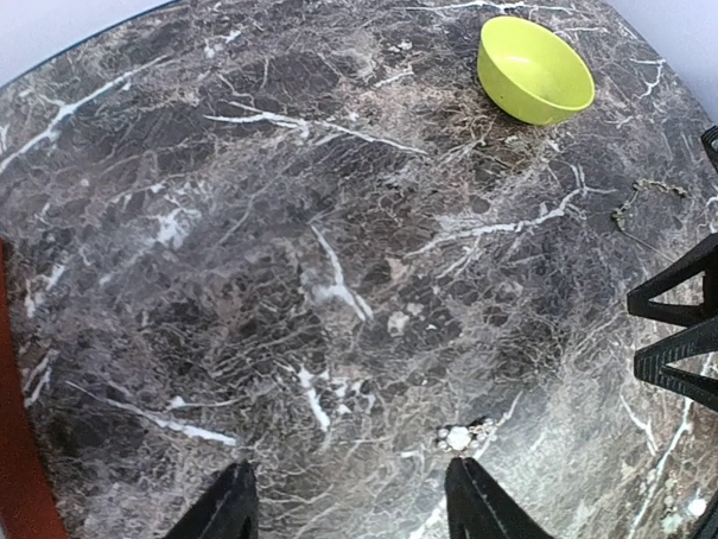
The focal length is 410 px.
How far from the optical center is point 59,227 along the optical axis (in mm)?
235

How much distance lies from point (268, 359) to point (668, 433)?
33.3 centimetres

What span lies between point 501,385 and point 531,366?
2.7 centimetres

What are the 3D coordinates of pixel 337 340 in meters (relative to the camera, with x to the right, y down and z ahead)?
(-0.013, 0.043, 0.245)

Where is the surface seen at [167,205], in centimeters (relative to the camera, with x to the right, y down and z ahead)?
(-12.9, -4.3, 25.3)

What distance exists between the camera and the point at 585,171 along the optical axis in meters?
0.328

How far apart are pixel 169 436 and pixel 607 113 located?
493mm

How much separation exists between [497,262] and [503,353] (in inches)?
2.53

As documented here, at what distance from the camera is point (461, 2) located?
1.256 feet

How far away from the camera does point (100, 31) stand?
307mm

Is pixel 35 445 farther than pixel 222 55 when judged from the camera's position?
No

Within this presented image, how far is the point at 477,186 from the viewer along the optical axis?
0.299 m

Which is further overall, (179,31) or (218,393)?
(179,31)

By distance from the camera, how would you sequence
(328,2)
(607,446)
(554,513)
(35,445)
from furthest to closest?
(328,2) → (607,446) → (554,513) → (35,445)

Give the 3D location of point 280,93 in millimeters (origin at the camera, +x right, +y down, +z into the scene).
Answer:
(-61, -139, 298)

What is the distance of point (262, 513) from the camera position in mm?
204

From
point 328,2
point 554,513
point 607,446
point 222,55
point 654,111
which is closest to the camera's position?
point 554,513

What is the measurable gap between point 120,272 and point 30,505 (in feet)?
0.529

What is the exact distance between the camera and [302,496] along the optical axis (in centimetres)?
21.1

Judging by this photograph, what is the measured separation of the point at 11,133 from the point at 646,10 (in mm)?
895

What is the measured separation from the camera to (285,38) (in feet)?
1.047

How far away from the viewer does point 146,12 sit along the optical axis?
320 millimetres

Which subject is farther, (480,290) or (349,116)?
(349,116)
